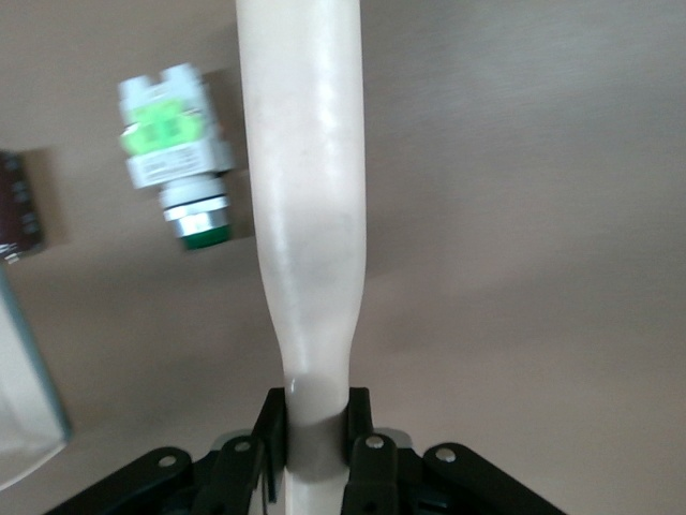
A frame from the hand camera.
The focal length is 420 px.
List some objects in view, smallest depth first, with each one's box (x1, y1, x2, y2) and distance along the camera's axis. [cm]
dark brown cylindrical capacitor: [0, 151, 43, 262], 20.0 cm
clear plastic container: [0, 268, 70, 489], 23.9 cm

